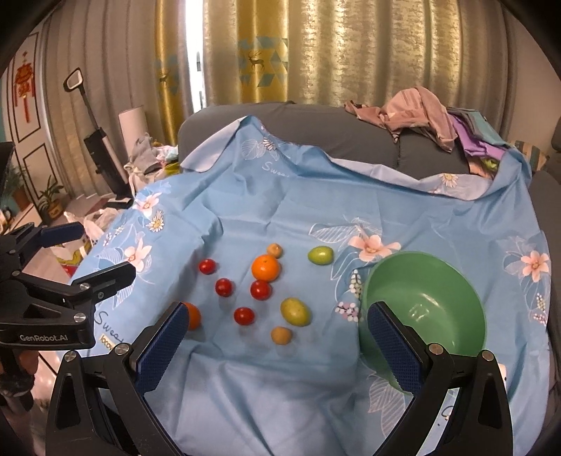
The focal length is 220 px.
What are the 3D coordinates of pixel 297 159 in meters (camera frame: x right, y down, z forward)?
(0.053, -0.234, 0.594)

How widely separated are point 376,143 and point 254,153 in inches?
15.04

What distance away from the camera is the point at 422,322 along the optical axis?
0.273m

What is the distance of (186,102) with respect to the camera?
0.885 m

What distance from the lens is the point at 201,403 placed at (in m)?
0.194

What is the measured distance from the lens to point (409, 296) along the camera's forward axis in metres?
0.305

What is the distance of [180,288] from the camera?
1.042 feet

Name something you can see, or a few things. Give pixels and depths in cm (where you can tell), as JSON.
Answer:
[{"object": "bowl", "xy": [425, 309], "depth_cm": 28.6}, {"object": "tan fruit", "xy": [282, 335], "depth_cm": 26.3}, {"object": "green fruit", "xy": [296, 311], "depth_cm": 28.2}, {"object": "vacuum", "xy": [101, 139]}, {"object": "grey sofa", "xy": [350, 130], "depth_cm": 57.8}]

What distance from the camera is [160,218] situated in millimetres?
465

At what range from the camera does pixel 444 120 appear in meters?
0.422

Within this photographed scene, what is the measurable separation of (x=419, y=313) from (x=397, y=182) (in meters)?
0.415

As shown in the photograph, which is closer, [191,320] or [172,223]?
[191,320]

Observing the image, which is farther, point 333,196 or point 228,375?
point 333,196

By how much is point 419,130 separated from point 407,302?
556 mm

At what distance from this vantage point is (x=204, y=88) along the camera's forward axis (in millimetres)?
862

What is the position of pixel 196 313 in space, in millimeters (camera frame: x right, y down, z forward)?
(-119, 104, 282)

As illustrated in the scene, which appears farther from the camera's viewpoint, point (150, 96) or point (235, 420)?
point (150, 96)

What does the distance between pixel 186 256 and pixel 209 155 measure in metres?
0.448
